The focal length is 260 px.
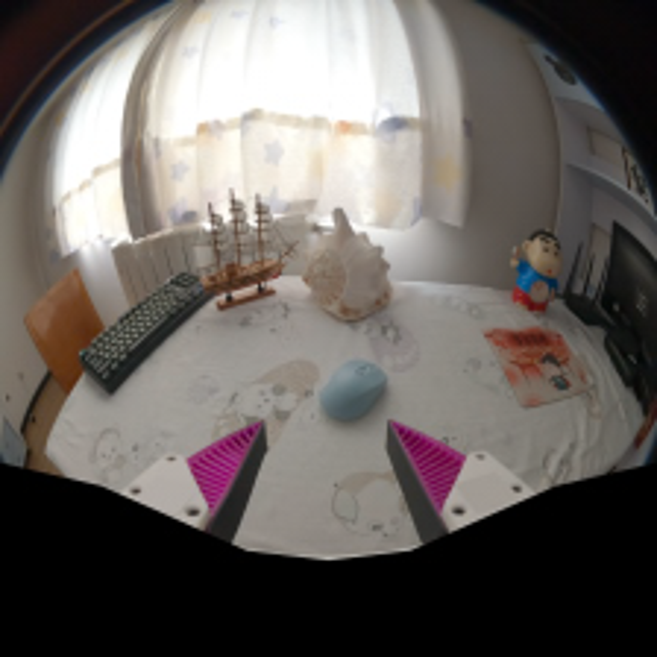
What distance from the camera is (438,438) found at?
0.899 ft

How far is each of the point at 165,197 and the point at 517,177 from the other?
1.172 m

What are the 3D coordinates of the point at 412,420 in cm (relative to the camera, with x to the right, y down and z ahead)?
(10.5, 11.8, 29.8)

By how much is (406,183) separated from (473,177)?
11.32 inches

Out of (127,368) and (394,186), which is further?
(394,186)

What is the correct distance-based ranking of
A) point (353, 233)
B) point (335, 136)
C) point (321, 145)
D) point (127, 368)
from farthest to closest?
point (321, 145), point (335, 136), point (353, 233), point (127, 368)

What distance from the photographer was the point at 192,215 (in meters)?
0.718

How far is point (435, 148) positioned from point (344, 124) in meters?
0.285

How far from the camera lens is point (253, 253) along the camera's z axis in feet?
1.571

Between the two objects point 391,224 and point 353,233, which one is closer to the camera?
point 353,233

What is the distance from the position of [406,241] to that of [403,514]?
0.756 metres

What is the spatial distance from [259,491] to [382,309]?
15.63 inches

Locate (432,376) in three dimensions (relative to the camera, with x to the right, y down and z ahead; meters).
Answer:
(0.156, 0.074, 0.359)

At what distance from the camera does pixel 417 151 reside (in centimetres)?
51.3

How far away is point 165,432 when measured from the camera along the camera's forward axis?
0.839 feet

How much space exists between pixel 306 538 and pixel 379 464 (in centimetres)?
11.6

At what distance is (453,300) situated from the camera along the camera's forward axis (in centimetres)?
54.3

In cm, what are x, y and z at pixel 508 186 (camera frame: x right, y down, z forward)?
(60.2, -47.2, 59.0)

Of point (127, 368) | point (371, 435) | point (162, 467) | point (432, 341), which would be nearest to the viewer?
point (162, 467)

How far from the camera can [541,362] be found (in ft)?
1.211

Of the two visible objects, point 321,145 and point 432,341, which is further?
point 321,145

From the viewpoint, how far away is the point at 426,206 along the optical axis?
2.266 feet

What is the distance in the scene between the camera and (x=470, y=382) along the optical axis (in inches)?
13.64
